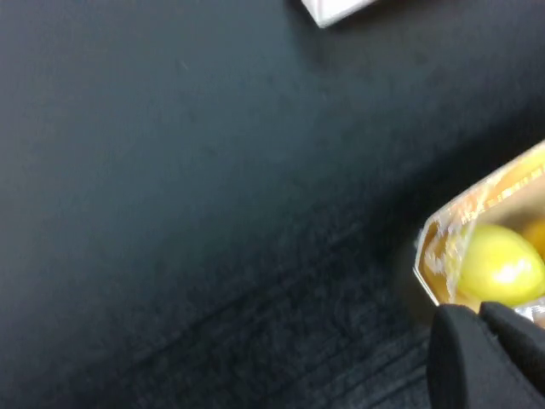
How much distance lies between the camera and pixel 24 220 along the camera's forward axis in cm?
40.3

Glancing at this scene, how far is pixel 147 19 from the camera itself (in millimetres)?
435

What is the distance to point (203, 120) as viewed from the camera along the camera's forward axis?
410mm

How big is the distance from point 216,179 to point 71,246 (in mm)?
122

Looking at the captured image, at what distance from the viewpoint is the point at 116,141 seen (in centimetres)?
41.2

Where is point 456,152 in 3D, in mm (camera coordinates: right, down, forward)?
(140, -44, 387)

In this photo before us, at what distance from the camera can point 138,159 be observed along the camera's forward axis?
1.335 ft

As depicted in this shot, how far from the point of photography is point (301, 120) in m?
0.40

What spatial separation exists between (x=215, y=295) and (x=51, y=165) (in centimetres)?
16.9

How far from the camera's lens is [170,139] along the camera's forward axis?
409 mm

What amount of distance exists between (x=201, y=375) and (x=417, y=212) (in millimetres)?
195

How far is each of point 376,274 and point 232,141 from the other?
150 mm

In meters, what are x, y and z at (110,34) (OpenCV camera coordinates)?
(-0.133, -0.148, 0.435)

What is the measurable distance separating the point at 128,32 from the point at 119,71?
0.116 ft

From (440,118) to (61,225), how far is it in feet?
0.99

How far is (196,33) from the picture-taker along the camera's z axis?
0.43 meters

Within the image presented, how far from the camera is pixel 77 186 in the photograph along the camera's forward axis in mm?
406

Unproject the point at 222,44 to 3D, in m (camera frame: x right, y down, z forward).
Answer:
(-0.038, -0.137, 0.424)
